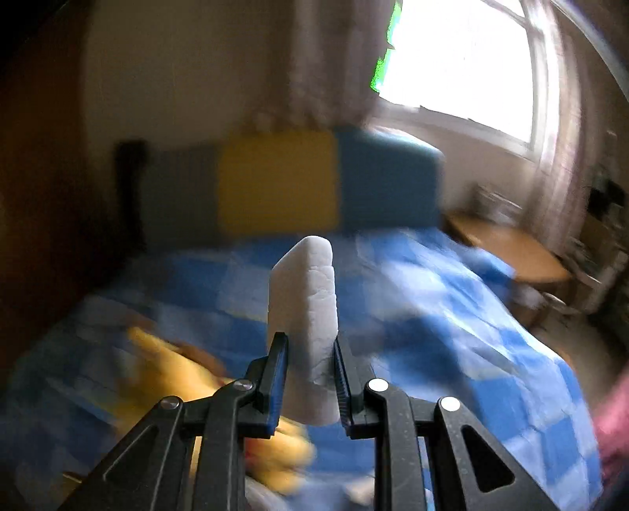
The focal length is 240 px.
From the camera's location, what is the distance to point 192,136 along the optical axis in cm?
80.2

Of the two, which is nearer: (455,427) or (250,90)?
(455,427)

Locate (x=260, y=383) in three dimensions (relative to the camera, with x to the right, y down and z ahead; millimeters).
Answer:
(-18, 40, 81)

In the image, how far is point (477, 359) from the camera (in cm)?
38.3

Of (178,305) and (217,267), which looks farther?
(217,267)

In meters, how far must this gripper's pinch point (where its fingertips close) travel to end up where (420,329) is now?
0.40

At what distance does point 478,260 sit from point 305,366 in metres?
0.84

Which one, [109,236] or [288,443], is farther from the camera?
[109,236]

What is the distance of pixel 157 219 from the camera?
2.473 ft

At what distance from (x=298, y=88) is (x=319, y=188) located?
1.294 feet

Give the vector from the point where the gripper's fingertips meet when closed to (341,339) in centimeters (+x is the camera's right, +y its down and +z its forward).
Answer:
(1.4, -0.6, -1.9)

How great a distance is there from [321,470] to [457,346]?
1.119ft

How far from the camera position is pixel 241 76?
677 millimetres

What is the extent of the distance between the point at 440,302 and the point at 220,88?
1.05 meters

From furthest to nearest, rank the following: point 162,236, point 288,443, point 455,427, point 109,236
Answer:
point 109,236, point 162,236, point 288,443, point 455,427

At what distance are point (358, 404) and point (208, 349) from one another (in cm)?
46.0

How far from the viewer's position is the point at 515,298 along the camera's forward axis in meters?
0.61

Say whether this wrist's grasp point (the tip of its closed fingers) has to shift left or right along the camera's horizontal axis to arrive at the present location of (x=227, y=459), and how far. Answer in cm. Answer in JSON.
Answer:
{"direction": "left", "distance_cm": 2.2}

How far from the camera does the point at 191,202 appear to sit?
0.73 m

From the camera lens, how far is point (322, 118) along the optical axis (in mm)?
732

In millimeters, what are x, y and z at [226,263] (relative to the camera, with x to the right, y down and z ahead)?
(-214, -28, 600)

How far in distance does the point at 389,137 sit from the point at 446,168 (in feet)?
1.46

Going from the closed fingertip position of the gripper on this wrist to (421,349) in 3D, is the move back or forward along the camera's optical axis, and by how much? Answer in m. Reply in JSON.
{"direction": "forward", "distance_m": 0.303}

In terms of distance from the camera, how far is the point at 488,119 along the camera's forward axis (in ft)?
2.62

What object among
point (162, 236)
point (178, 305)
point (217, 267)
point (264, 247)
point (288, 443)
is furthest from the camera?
point (162, 236)

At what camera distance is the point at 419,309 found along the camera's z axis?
47.1cm

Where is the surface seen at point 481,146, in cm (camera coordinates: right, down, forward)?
(85.8, -64.0, 84.6)
